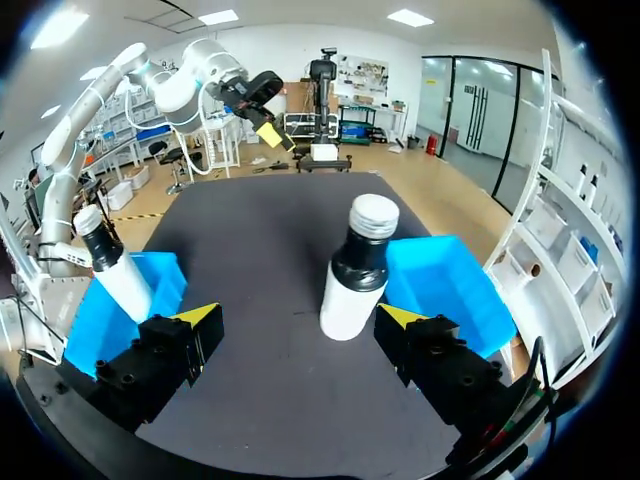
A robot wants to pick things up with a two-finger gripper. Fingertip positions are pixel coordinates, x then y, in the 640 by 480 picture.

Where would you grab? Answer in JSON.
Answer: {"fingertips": [[333, 229], [401, 249]]}

